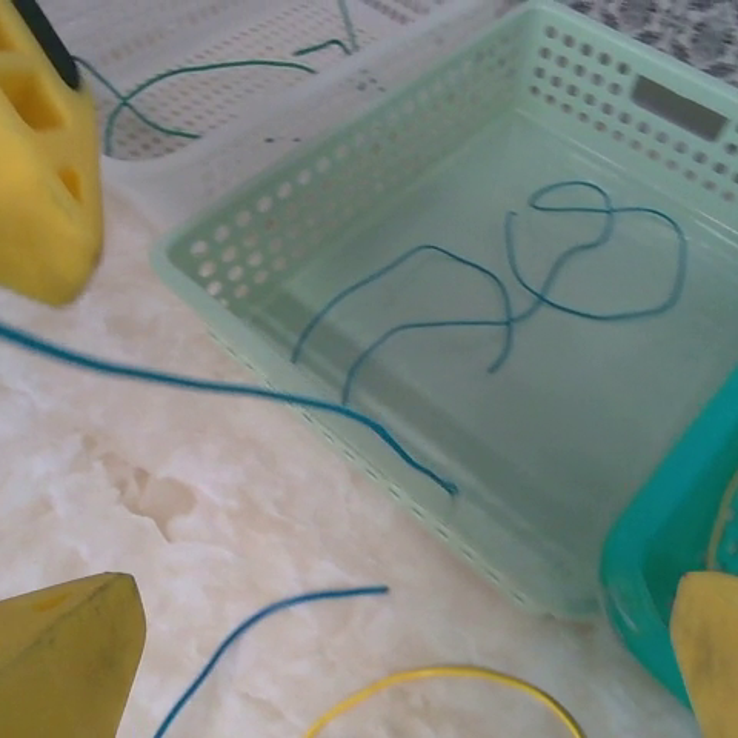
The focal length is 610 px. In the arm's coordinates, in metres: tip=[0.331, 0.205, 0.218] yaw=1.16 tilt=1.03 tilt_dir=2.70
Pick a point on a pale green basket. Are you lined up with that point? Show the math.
Pale green basket: at (377, 185)
Going straight down, the gripper lands at: (388, 710)
Offset right in the image ≈ -0.010 m
Offset up in the image ≈ 0.301 m
Image right, in the arm's axes = (cos(yaw), sin(yaw)) = (cos(1.16), sin(1.16)) = (0.399, 0.917)
Image up, in the arm's axes = (-sin(yaw), cos(yaw)) = (-0.917, 0.399)
Move = offset right · image right + offset up · image up = -0.010 · (0.399, 0.917) + 0.301 · (-0.917, 0.399) = (-0.280, 0.111) m
Target = tip + move = (0.331, 0.205) + (-0.280, 0.111) = (0.051, 0.316) m
Distance to move = √((-0.280)² + 0.111²) = 0.301 m
Lined up (within 0.02 m)? 0.301 ≥ 0.02, so no
